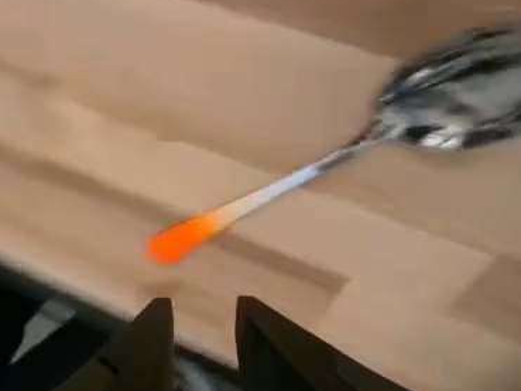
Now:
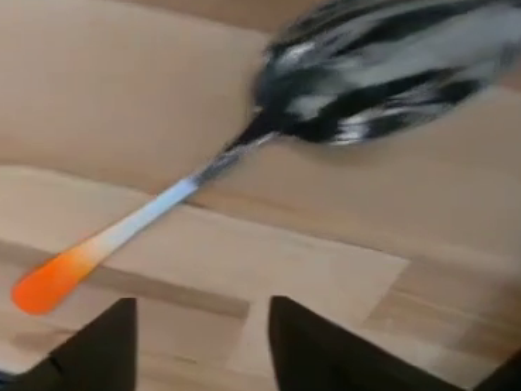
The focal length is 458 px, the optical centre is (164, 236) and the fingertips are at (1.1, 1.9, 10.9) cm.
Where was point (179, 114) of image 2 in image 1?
[313, 114]
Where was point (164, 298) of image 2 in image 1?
[272, 265]
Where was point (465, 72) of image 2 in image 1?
out of view
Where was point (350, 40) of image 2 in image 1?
[461, 70]
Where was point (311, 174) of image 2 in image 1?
[414, 173]
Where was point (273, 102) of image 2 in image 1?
[392, 112]
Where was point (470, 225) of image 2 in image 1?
out of view
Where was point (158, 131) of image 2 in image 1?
[294, 126]
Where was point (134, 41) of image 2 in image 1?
[288, 56]
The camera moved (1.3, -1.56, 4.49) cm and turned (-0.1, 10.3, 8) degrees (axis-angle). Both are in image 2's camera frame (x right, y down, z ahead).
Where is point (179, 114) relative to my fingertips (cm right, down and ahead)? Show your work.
Same point in image 1: (313, 114)
Lens distortion: small
With the camera's turn undone = (313, 114) rotated by (0.1, -10.3, -8) degrees = (209, 104)
Parallax in x = 209 - 179 = 30 px
Pixels from centre = 209 - 164 = 45 px
Depth = (focal length * move right - pixels from centre * move ahead) / parallax = (458 * 1.3 - 45 * 4.49) / 30 = (595.4 - 202.05) / 30 = 393.35 / 30 = 13.1 cm
Right of the camera = (x - centre x) * depth / focal length = (179 - 164) * 13.1 / 458 = 0.4 cm
Down from the camera = (y - centre y) * depth / focal length = (114 - 236) * 13.1 / 458 = -3.5 cm
Offset = (right, down, depth) - fingertips = (0.4, -3.5, 13.1) - (1.1, 1.9, 10.9) = (-0.7, -5.4, 2.2) cm
Is that point where the fingertips would close? no
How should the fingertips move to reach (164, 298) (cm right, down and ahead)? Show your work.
Same point in image 1: (272, 265)
Lens distortion: small
With the camera's turn undone = (272, 265) rotated by (0.1, -10.3, -8) degrees = (191, 254)
Parallax in y = 254 - 298 = -44 px
Pixels from centre = 254 - 236 = 18 px
Depth = (focal length * move down - pixels from centre * move ahead) / parallax = (458 * (-1.56) - 18 * 4.49) / (-44) = (-714.48 - 80.82) / (-44) = -795.3 / (-44) = 18.1 cm
Right of the camera = (x - centre x) * depth / focal length = (164 - 164) * 18.1 / 458 = 0.0 cm
Down from the camera = (y - centre y) * depth / focal length = (298 - 236) * 18.1 / 458 = 2.5 cm
Offset = (right, down, depth) - fingertips = (0.0, 2.5, 18.1) - (1.1, 1.9, 10.9) = (-1.1, 0.6, 7.2) cm
Is that point where the fingertips would close? no
